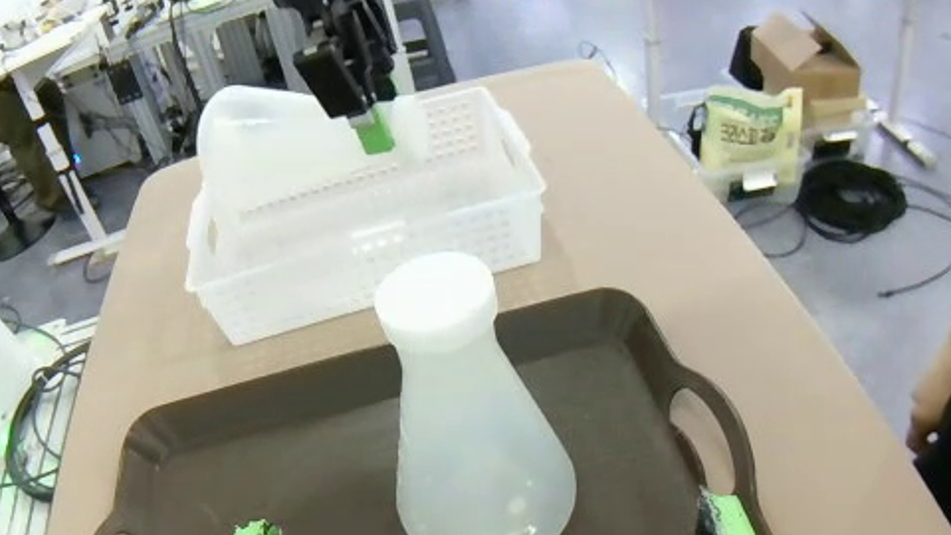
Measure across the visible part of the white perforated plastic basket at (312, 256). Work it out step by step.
True span ~ 28.7 cm
Edges: (188, 261), (531, 164)
Span in the image = sqrt((531 - 188)**2 + (261 - 164)**2) = 356 px
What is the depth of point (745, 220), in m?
1.94
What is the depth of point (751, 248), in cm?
55.5
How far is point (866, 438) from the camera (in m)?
0.41
